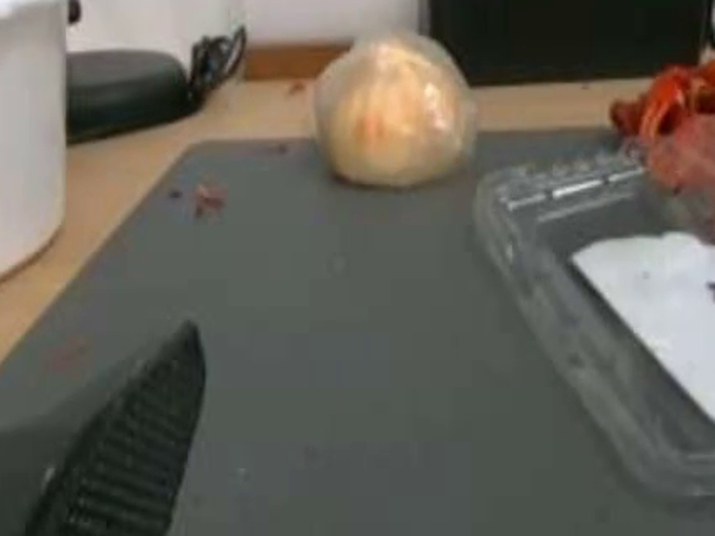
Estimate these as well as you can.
**Please work out how wide the crumpled beige paper ball is. Measure in inches. A rough figure will do.**
Somewhere near 3 inches.

